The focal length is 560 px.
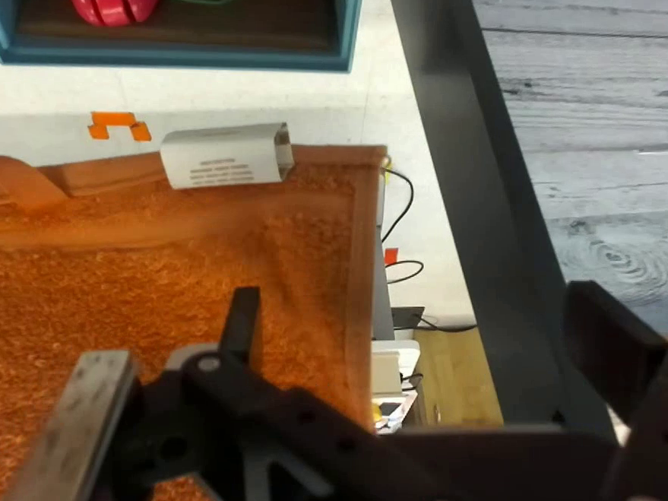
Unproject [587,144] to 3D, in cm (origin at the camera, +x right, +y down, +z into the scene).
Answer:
(13.5, -5.7, 29.9)

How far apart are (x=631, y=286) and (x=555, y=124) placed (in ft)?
0.340

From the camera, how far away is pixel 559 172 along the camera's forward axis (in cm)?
28.5

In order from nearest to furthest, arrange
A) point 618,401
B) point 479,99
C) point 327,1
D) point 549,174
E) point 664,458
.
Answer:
point 664,458, point 618,401, point 479,99, point 549,174, point 327,1

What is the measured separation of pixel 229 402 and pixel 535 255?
134mm

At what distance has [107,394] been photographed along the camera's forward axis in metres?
0.101

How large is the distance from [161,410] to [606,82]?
318 millimetres

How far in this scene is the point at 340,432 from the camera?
9.0 cm

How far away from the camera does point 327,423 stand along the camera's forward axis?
9.2 cm

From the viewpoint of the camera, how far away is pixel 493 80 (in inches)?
9.32

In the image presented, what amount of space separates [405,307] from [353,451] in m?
2.236

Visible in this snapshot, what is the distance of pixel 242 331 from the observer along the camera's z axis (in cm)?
13.0

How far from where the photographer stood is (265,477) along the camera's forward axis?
0.096 metres

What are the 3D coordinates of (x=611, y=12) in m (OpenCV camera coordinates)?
(0.179, -0.154, 0.362)

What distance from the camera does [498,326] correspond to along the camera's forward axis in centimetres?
22.8

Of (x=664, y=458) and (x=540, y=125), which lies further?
(x=540, y=125)

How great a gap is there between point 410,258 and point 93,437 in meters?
1.891

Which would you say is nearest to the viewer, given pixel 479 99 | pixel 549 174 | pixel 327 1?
pixel 479 99

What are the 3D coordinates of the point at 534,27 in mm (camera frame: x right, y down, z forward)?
(125, -139, 348)

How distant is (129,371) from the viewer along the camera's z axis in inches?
4.28

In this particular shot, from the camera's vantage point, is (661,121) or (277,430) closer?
(277,430)
